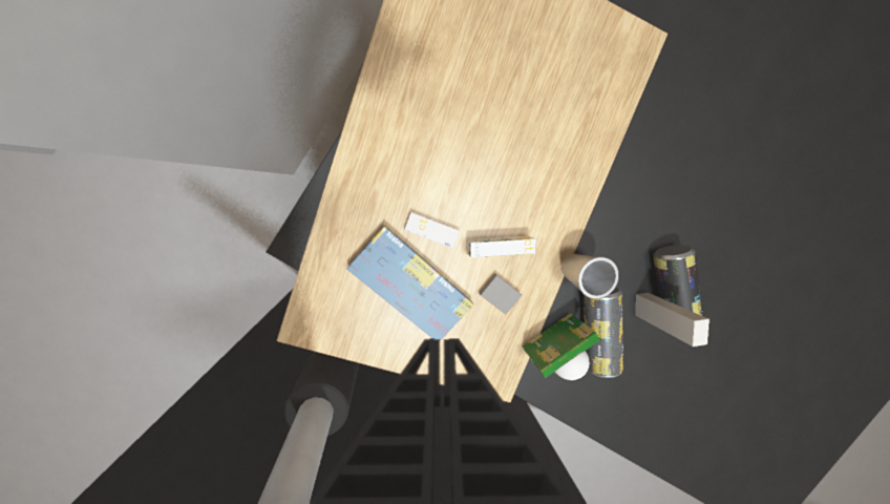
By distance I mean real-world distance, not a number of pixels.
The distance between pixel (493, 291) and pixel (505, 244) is 7.7 cm.
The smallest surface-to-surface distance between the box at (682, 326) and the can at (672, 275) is 0.7 cm.
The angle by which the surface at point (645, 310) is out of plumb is 0°.
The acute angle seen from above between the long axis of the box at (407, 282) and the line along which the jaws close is 43°.
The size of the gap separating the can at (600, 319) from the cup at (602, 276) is 1.3 cm.
